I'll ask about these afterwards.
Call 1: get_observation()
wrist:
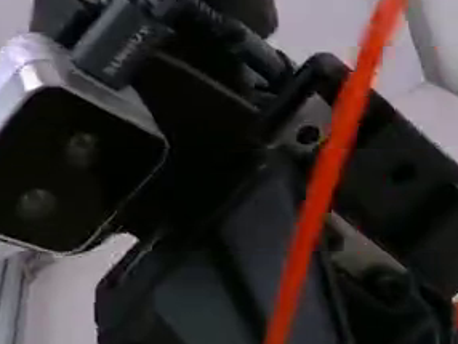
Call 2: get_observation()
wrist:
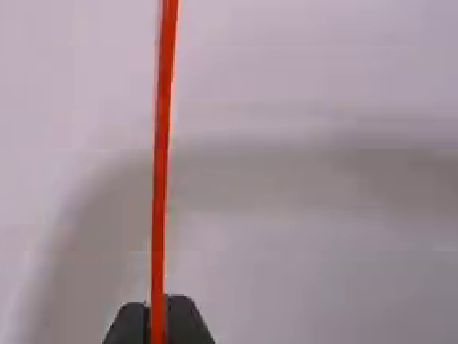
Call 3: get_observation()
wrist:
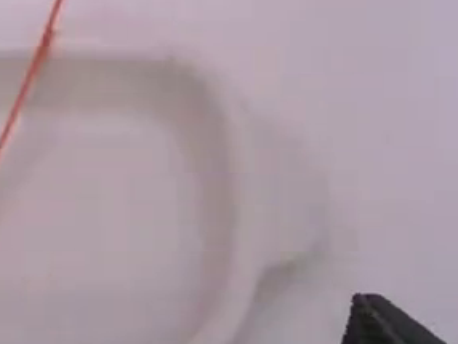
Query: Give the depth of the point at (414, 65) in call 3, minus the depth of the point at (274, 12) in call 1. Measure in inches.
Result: 3.5 in
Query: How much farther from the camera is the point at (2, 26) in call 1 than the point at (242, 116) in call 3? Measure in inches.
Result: 20.8 in
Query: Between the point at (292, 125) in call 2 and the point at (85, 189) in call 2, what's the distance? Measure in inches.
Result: 2.4 in
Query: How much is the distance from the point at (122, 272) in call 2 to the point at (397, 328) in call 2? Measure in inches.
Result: 3.2 in
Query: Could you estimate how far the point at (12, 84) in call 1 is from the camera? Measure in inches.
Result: 5.1 in
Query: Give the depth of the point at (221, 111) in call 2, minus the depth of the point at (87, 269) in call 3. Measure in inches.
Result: -1.6 in
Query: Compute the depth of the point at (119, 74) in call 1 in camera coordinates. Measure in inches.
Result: 5.5 in
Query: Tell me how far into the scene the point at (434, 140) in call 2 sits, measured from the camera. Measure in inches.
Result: 6.4 in
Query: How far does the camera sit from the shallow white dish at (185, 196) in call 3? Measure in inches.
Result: 10.7 in
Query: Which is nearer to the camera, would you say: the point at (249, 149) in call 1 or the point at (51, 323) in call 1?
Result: The point at (249, 149) in call 1
